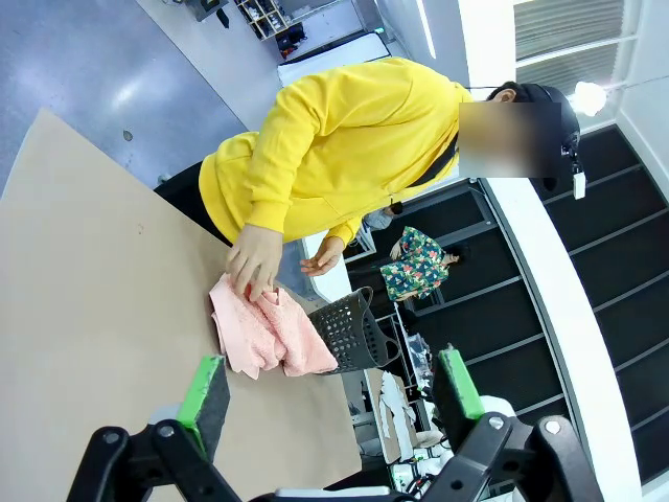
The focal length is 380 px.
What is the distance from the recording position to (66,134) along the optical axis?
46.1cm

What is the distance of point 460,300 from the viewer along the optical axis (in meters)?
4.587

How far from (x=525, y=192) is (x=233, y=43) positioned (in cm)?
424.7

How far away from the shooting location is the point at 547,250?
4222 millimetres

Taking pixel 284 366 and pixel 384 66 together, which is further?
pixel 284 366

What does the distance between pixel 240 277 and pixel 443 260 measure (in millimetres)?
2678

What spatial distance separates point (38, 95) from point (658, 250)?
603.8 centimetres

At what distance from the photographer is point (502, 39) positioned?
3.022 metres

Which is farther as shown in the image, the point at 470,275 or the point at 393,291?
the point at 470,275

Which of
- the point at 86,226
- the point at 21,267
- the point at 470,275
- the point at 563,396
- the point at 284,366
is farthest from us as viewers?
the point at 470,275

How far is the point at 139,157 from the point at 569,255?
459.0cm

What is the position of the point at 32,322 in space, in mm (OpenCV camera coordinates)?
(-346, 75, 335)

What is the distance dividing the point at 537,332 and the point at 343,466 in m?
3.979

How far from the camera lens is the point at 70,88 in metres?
1.499

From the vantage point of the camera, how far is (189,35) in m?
2.993

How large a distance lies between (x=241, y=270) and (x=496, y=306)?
4352mm

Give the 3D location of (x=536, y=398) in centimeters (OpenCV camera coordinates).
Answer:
(241.9, 168.7, 384.7)

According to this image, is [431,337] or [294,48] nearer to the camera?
[431,337]

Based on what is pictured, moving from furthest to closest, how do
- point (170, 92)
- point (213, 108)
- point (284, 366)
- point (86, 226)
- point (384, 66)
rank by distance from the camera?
1. point (213, 108)
2. point (170, 92)
3. point (284, 366)
4. point (384, 66)
5. point (86, 226)

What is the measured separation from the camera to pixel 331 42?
5.022m

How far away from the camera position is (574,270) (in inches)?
157.19

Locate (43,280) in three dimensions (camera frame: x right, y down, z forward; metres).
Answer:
(-0.355, 0.029, 0.368)

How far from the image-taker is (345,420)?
1.164m
